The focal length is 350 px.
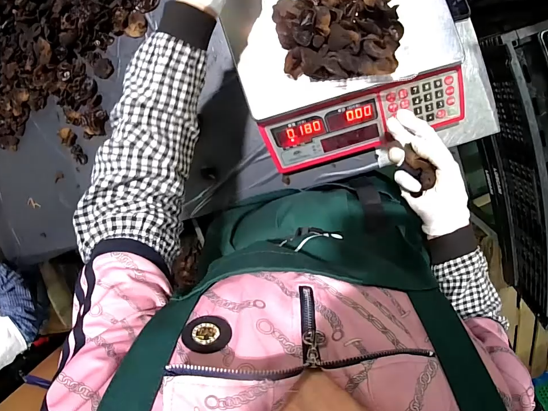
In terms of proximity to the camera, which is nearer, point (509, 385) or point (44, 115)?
point (509, 385)

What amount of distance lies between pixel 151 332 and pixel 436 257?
1.131 ft

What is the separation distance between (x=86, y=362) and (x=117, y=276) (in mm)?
81

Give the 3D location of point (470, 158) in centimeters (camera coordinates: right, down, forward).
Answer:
(72.2, -15.3, 113.0)

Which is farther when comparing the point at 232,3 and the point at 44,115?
the point at 44,115

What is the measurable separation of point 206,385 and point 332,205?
326mm

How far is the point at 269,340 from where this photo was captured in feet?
0.704

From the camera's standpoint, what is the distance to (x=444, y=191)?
38.5 centimetres

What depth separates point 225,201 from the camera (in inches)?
23.00

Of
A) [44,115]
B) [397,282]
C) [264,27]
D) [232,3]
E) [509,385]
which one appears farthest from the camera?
[44,115]

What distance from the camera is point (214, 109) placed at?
54.1 centimetres

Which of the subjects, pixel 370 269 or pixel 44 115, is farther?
pixel 44 115

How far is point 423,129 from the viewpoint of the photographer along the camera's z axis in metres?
0.411

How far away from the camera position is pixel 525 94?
41.8cm

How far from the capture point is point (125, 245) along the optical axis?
0.278 meters

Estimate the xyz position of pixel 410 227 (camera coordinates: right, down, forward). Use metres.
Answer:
(0.184, 0.033, 0.447)

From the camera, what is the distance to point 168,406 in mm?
165

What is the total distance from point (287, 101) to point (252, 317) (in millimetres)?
287

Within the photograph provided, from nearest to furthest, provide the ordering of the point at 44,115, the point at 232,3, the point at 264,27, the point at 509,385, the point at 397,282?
1. the point at 509,385
2. the point at 397,282
3. the point at 264,27
4. the point at 232,3
5. the point at 44,115

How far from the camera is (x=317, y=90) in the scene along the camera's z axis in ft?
1.357

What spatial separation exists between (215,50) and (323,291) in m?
0.423

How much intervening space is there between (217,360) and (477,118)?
1.704 ft

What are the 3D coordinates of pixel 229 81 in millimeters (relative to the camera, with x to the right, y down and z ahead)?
(-70, -195, 528)
